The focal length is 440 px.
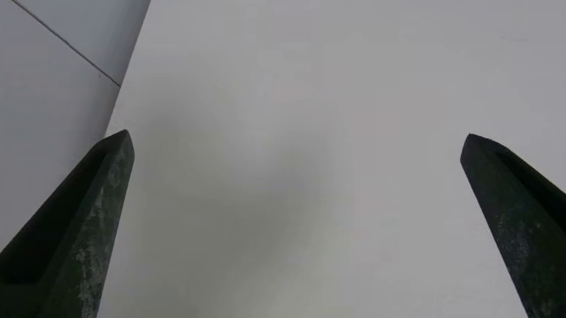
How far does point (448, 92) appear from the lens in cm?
28.1

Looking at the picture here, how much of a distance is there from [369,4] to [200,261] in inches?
8.25

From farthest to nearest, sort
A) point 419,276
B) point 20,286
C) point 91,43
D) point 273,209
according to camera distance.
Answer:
point 91,43 > point 273,209 > point 419,276 > point 20,286

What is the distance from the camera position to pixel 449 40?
29.1 cm

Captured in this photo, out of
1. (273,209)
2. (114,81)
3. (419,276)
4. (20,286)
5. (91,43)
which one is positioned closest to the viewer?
(20,286)

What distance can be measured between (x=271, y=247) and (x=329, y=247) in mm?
36

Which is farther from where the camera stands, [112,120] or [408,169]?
[112,120]

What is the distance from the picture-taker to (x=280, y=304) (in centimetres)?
26.4

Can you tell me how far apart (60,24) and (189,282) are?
0.19 meters

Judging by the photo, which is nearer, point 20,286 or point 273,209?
point 20,286

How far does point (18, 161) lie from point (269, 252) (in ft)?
0.56

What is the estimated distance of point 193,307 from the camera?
0.27 m

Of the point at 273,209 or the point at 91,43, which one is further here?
the point at 91,43

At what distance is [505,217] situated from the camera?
0.10m

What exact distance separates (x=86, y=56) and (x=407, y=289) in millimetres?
264

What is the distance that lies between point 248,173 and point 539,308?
8.51 inches

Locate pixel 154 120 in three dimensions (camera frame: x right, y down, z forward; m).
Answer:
(-0.094, -0.028, 0.319)

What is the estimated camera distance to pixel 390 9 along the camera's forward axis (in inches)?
12.09

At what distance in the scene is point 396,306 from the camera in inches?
9.87

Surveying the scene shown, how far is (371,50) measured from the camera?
30.1cm

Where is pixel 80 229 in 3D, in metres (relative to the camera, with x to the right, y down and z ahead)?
(-0.040, 0.014, 0.086)

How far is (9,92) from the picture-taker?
25.7cm

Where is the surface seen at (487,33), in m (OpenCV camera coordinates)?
(0.131, -0.081, 0.287)
